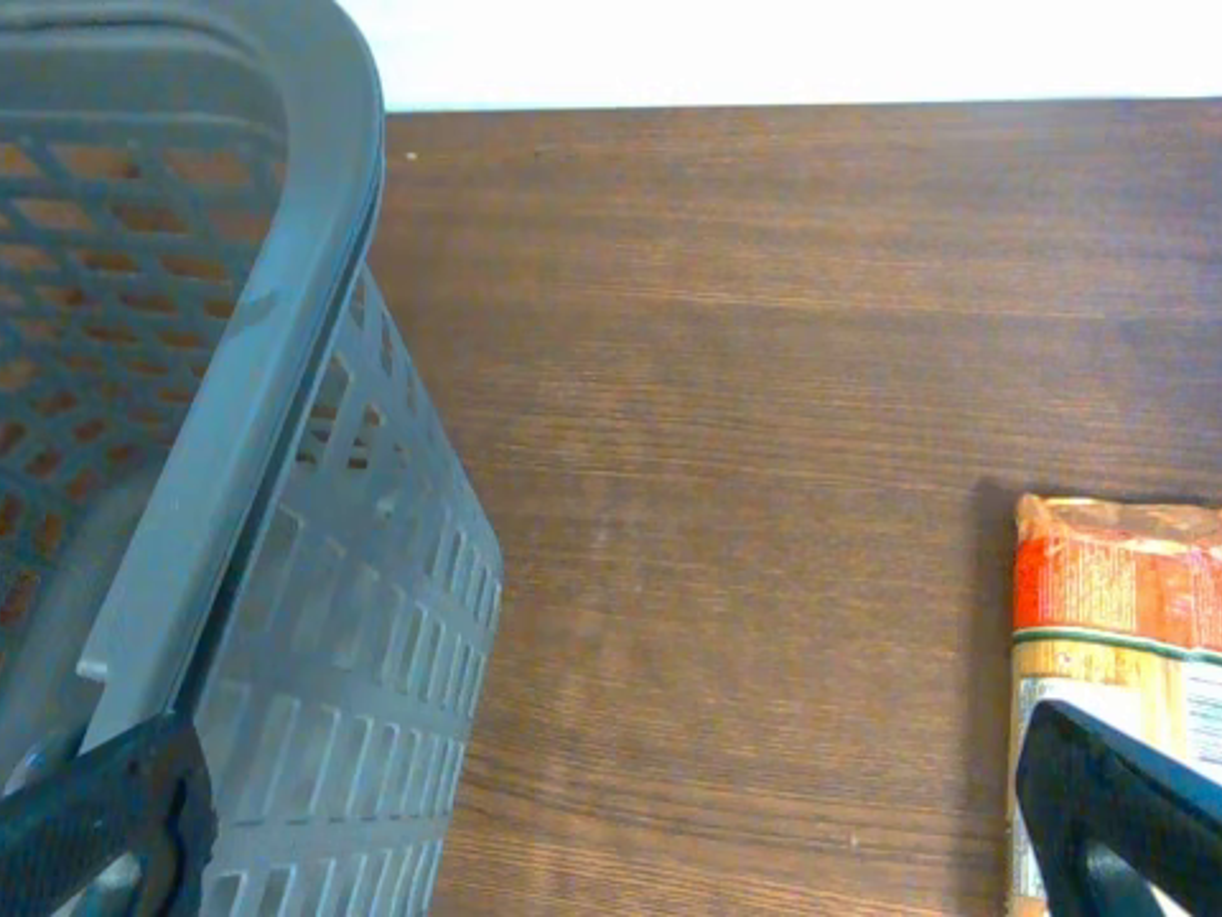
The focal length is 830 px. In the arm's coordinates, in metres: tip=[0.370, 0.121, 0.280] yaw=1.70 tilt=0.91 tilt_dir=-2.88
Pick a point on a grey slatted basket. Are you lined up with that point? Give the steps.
Grey slatted basket: pixel (36, 564)
Going straight down, the gripper lands at: (731, 823)
Error right in the image ~ -0.334 m
Error up in the image ~ 0.115 m
Image right, in the arm's axes = (cos(yaw), sin(yaw)) = (cos(1.70), sin(1.70)) = (-0.129, 0.992)
Image up, in the arm's axes = (-sin(yaw), cos(yaw)) = (-0.992, -0.129)
Move = error right * image right + error up * image up = -0.334 * (-0.129, 0.992) + 0.115 * (-0.992, -0.129) = (-0.071, -0.346) m
Target = tip + move = (0.370, 0.121) + (-0.071, -0.346) = (0.299, -0.225) m
Length of the move = sqrt((-0.071)**2 + (-0.346)**2) = 0.353 m
Lined up (within 0.02 m)? 0.353 >= 0.02, so no
